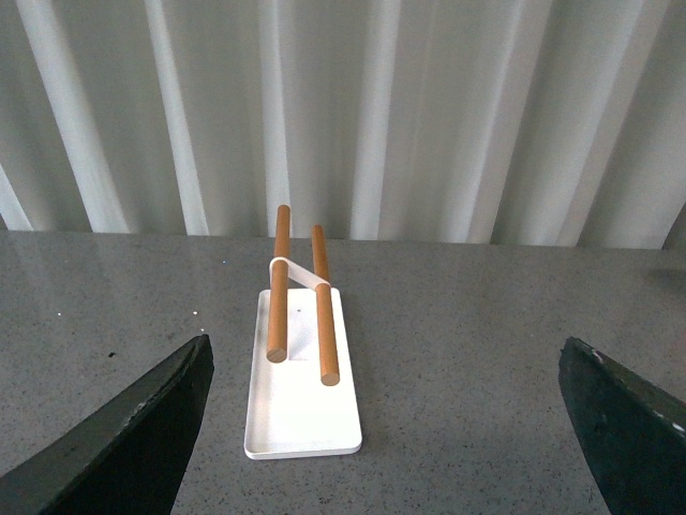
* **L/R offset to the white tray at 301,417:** Left 0.048 meters
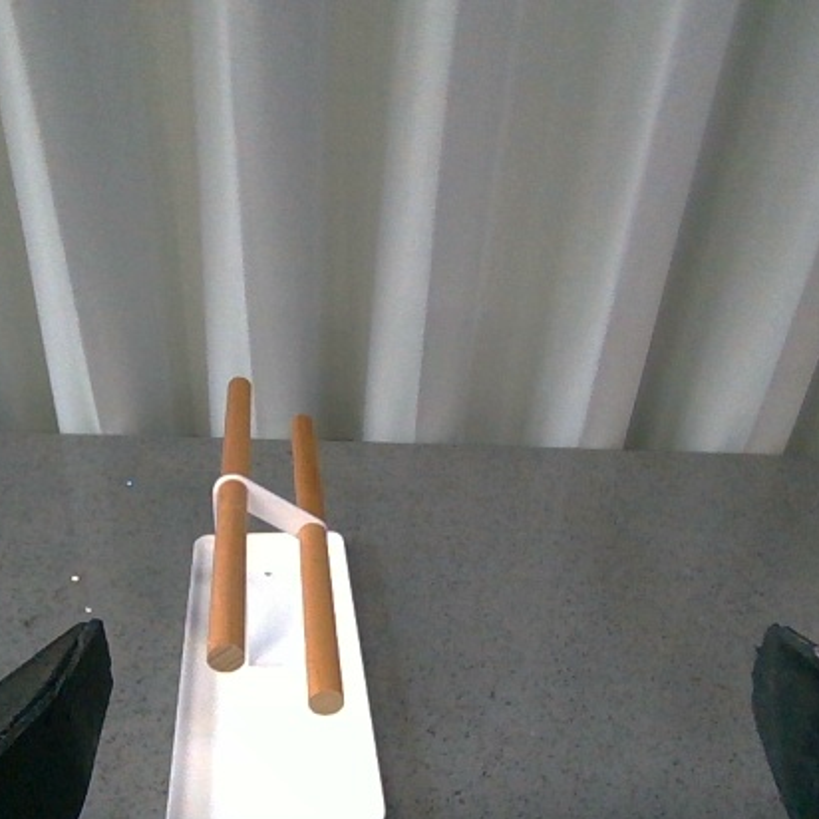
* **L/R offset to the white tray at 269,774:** Left 0.050 meters
